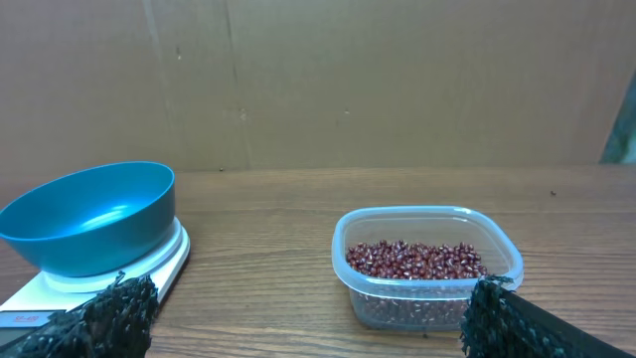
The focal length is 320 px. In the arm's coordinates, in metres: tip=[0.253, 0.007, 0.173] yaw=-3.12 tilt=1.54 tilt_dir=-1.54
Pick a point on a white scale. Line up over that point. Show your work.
White scale: pixel (54, 292)
Going straight down, the gripper lands: below the image
Error right in the image ≈ -0.278 m
Error up in the image ≈ 0.170 m
Image right, in the arm's axes = (cos(yaw), sin(yaw)) = (cos(-3.12), sin(-3.12)) = (-1.000, -0.022)
Image up, in the arm's axes = (-sin(yaw), cos(yaw)) = (0.022, -1.000)
Move = error right × image right + error up × image up = -0.278 × (-1.000, -0.022) + 0.170 × (0.022, -1.000) = (0.282, -0.164) m
Target = tip + move = (0.253, 0.007) + (0.282, -0.164) = (0.535, -0.157) m
Distance to move = √(0.282² + (-0.164)²) = 0.326 m
Lined up before the move (within 0.02 m)? 0.326 ≥ 0.02, so no
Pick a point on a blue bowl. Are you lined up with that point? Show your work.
Blue bowl: pixel (72, 213)
Going straight down, the gripper lands: below the image
Error right in the image ≈ -0.311 m
Error up in the image ≈ 0.264 m
Image right, in the arm's axes = (cos(yaw), sin(yaw)) = (cos(-3.12), sin(-3.12)) = (-1.000, -0.022)
Image up, in the arm's axes = (-sin(yaw), cos(yaw)) = (0.022, -1.000)
Move = error right × image right + error up × image up = -0.311 × (-1.000, -0.022) + 0.264 × (0.022, -1.000) = (0.317, -0.257) m
Target = tip + move = (0.253, 0.007) + (0.317, -0.257) = (0.570, -0.250) m
Distance to move = √(0.317² + (-0.257)²) = 0.408 m
Lined up (within 0.02 m)? 0.408 ≥ 0.02, so no
